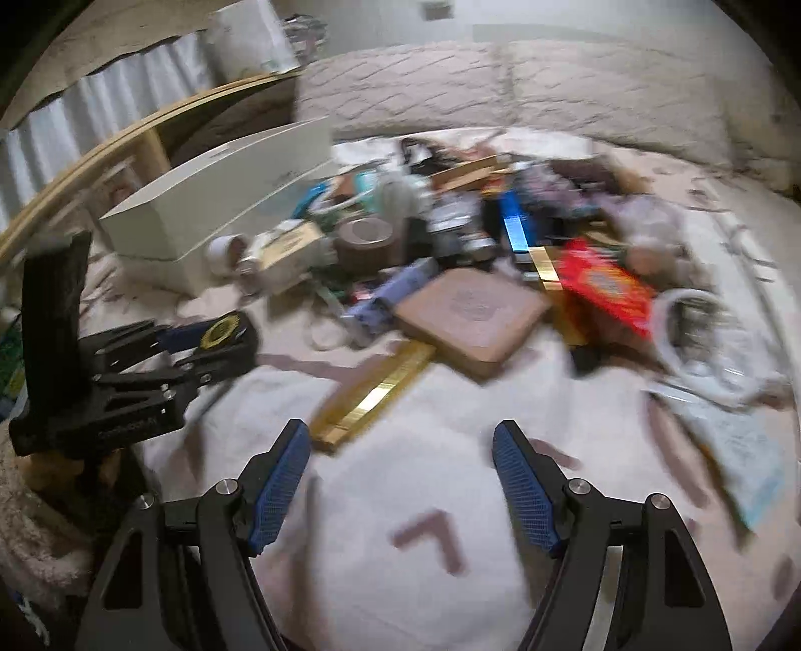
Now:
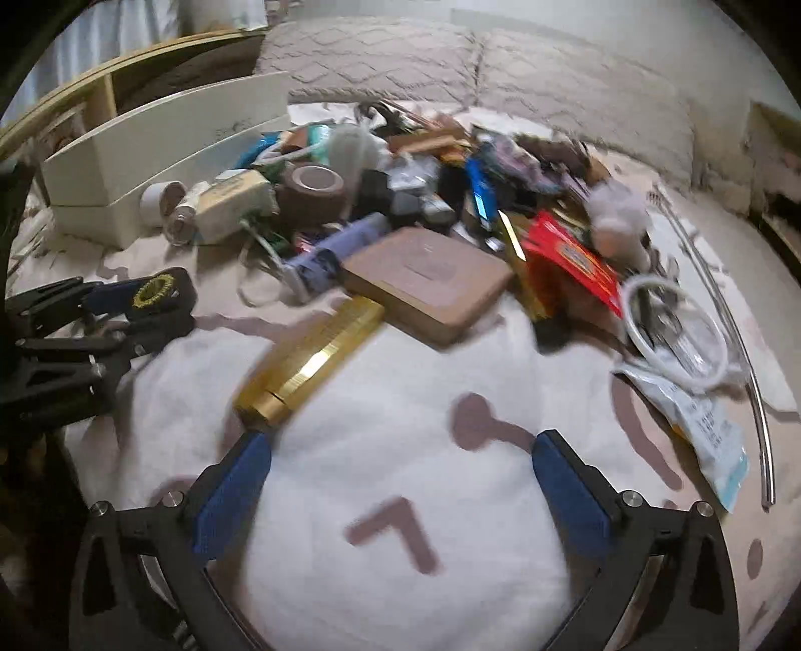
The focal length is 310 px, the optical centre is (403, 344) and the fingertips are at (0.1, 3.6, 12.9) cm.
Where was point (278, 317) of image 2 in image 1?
[343, 361]
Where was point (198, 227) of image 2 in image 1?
[265, 279]
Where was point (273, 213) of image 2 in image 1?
[332, 263]
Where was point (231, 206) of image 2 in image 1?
[294, 261]
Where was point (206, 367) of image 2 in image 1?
[278, 405]
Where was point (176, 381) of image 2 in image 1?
[256, 418]
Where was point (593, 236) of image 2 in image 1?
[629, 255]
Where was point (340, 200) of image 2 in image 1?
[391, 248]
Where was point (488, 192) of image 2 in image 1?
[524, 223]
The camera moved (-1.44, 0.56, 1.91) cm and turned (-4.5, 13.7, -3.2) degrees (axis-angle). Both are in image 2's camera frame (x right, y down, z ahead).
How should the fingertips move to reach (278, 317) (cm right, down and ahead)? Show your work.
Match in image 1: (343, 361)
Lens distortion: too large to triangulate
Depth ≈ 14.3 cm
Right of the camera ≈ -6.1 cm
Down from the camera ≈ -1.3 cm
From the fingertips = (right, down, depth) - fingertips = (-6.1, -1.3, 14.3) - (0.1, 3.6, 12.9) = (-6.2, -4.9, 1.4) cm
Is that point where the fingertips would close? no
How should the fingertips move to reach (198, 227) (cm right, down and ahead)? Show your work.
Match in image 1: (265, 279)
Lens distortion: too large to triangulate
Depth ≈ 15.4 cm
Right of the camera ≈ -13.0 cm
Down from the camera ≈ -7.4 cm
From the fingertips = (right, down, depth) - fingertips = (-13.0, -7.4, 15.4) - (0.1, 3.6, 12.9) = (-13.1, -11.0, 2.5) cm
Is that point where the fingertips would close? no
